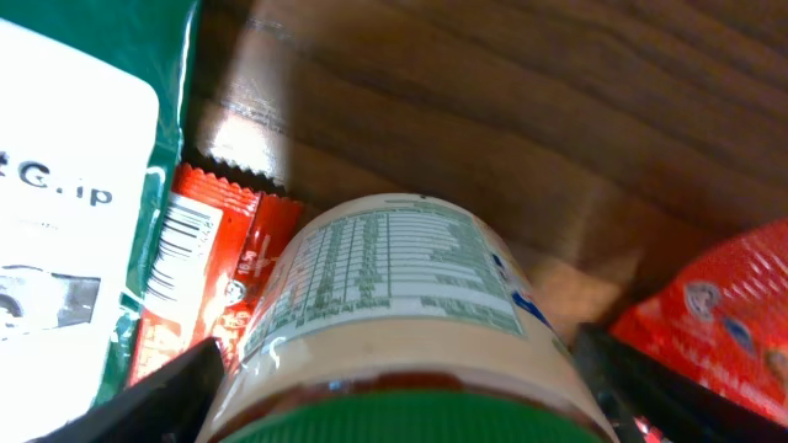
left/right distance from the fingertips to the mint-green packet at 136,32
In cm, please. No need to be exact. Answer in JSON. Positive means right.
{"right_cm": -5}
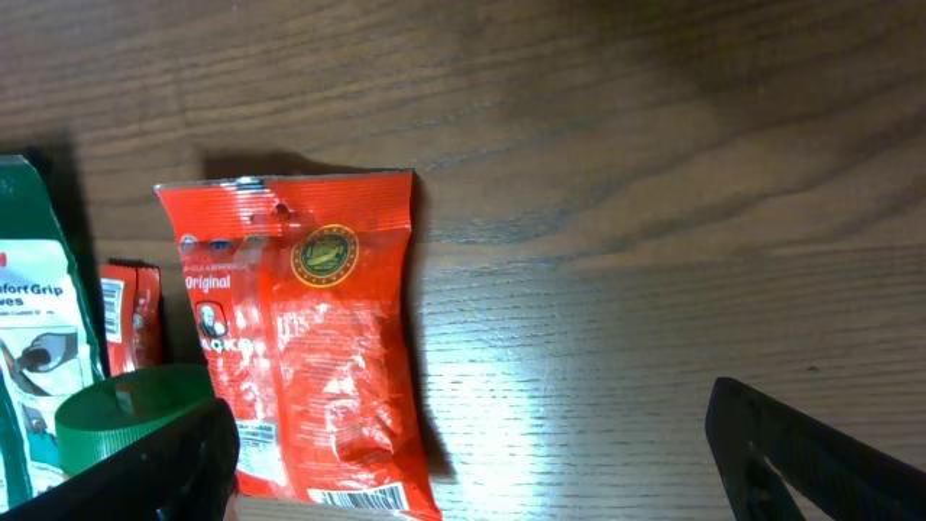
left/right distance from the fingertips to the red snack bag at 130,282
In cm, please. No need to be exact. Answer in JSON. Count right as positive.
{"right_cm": -17}
